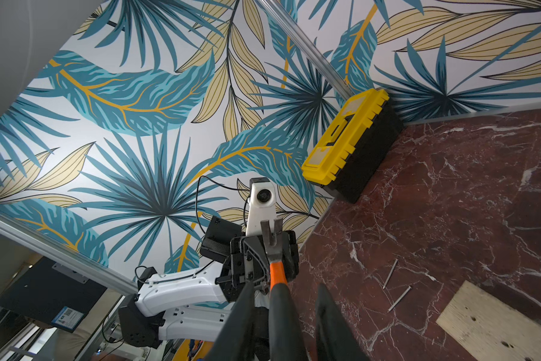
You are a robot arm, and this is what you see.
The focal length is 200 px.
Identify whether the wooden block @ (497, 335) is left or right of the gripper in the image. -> Right
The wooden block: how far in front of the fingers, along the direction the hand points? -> About 0.092 m
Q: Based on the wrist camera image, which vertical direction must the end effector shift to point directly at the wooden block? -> Down
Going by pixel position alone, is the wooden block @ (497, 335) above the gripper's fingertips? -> No
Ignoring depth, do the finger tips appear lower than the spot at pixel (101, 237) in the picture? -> Yes
